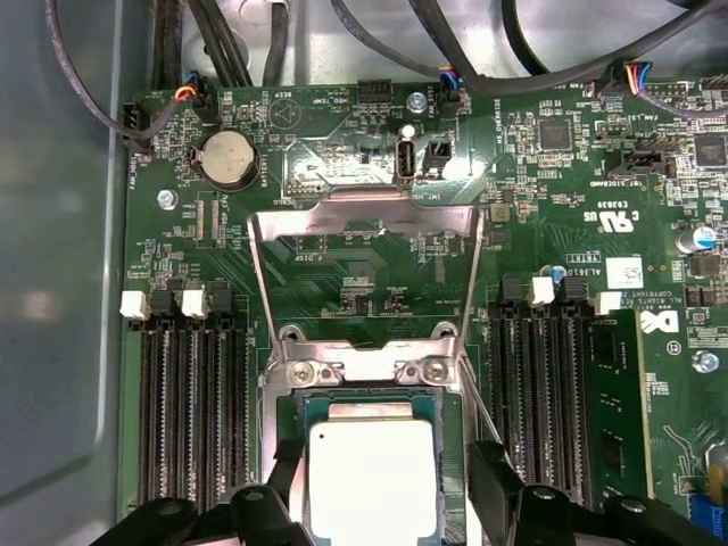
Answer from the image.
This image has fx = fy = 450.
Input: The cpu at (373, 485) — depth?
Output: The cpu at (373, 485) sits about 14.9 cm away.
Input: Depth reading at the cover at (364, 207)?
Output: Around 16.7 cm.
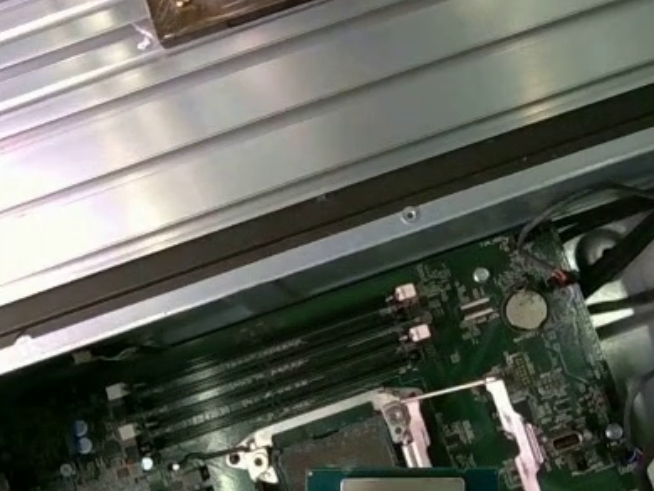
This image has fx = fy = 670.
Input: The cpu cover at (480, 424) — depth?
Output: The cpu cover at (480, 424) sits about 31.8 cm away.
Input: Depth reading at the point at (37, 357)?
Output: Around 19.0 cm.
